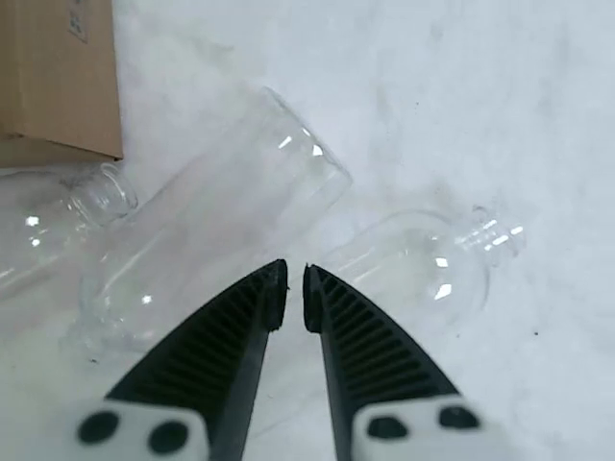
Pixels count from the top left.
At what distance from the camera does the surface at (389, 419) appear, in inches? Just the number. 3.1
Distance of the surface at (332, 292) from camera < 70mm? No
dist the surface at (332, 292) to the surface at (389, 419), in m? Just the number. 0.050
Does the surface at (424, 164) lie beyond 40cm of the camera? No
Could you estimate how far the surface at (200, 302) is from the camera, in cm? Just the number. 17.4
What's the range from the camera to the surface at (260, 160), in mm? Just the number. 170
